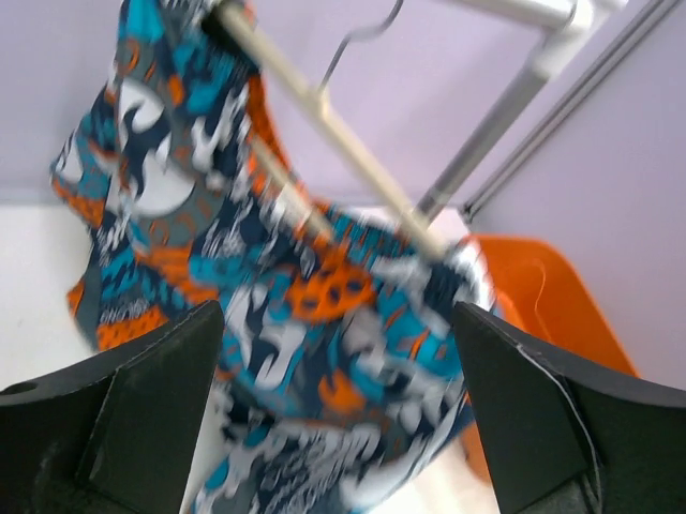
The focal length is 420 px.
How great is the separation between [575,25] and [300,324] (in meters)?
0.251

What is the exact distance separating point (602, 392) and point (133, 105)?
331mm

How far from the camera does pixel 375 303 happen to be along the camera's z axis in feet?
0.779

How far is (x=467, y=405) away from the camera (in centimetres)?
22.5

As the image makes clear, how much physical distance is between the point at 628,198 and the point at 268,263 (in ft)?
2.424

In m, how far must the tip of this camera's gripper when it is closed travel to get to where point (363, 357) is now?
0.111

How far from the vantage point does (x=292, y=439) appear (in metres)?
0.473

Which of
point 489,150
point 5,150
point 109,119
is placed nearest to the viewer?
point 489,150

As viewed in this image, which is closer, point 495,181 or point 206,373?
point 206,373

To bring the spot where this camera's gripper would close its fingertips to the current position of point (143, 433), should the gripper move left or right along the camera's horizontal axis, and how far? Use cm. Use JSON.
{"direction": "left", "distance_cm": 4.2}

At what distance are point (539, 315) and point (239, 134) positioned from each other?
72.0 centimetres

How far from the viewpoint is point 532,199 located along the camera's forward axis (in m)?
0.920

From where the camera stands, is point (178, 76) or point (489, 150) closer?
point (178, 76)

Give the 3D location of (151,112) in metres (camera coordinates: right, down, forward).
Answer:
(-0.136, -0.104, 0.291)

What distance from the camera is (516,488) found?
0.320ft

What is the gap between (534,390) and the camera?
0.291ft

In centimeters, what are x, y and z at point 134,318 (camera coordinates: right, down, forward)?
(-26.1, 7.2, 51.6)

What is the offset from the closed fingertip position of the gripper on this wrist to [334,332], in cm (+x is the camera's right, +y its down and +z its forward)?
(-0.4, 2.7, 11.9)

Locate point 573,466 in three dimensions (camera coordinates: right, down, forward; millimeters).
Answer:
(41, 37, 74)

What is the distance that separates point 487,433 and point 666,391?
0.172 feet

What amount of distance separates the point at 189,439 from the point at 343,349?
155mm

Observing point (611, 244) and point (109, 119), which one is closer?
point (109, 119)

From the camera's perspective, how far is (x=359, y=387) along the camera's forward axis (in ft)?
0.854

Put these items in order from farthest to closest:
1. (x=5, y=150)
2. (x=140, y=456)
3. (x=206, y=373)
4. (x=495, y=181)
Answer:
(x=495, y=181), (x=5, y=150), (x=206, y=373), (x=140, y=456)

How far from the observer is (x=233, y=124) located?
0.258m

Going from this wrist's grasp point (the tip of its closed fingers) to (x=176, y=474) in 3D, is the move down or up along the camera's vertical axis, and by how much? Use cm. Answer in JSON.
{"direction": "down", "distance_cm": 3.7}

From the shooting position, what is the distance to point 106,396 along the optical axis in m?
0.075
